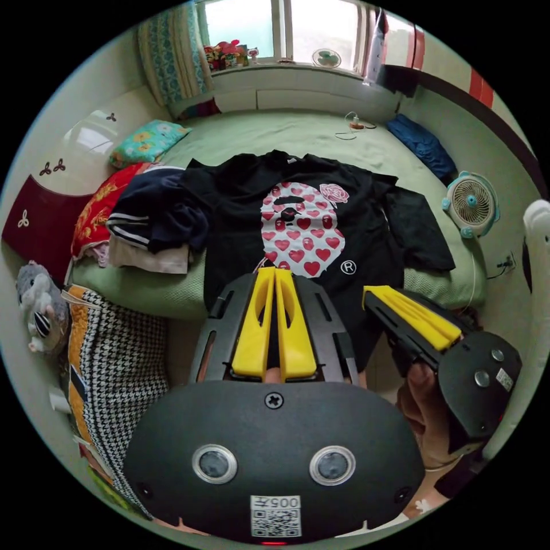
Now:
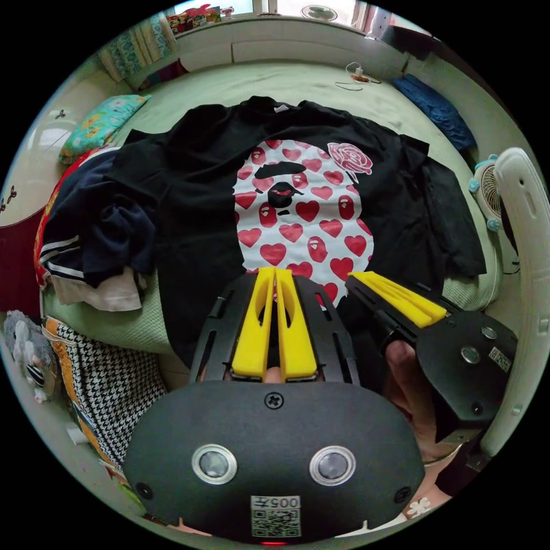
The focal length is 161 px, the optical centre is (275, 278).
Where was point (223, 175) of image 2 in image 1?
[254, 201]
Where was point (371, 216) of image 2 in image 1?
[344, 226]
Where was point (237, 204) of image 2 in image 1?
[262, 217]
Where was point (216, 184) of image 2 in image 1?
[250, 205]
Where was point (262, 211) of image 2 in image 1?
[277, 222]
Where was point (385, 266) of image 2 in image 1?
[353, 255]
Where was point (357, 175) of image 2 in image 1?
[336, 203]
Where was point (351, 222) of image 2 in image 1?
[330, 230]
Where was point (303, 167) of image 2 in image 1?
[303, 199]
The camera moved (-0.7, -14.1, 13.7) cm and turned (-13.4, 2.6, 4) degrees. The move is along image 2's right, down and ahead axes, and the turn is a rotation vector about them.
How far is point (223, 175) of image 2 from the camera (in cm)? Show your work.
Match in image 1: (254, 201)
Lens distortion: too large to triangulate
Estimated depth ≈ 25.6 cm
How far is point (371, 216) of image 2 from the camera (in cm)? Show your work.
Match in image 1: (344, 226)
Lens distortion: too large to triangulate
Estimated depth ≈ 24.3 cm
